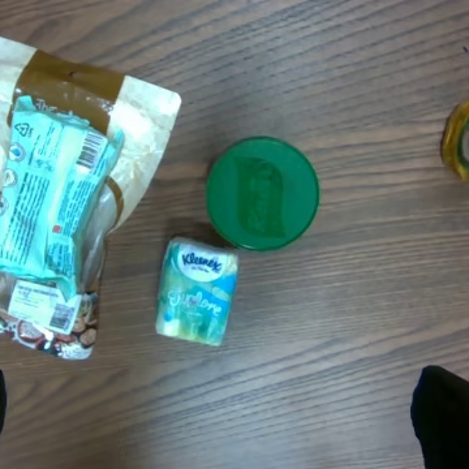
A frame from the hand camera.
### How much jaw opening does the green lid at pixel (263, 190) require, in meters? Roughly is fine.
About 0.06 m across.

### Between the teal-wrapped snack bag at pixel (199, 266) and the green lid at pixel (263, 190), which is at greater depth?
The teal-wrapped snack bag, I'd say.

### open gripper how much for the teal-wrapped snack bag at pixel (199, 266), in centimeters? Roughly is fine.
Somewhere near 5 cm.

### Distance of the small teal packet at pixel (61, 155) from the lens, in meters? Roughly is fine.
It's about 0.29 m away.

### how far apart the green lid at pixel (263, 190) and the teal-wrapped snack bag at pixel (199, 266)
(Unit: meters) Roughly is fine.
~0.09 m

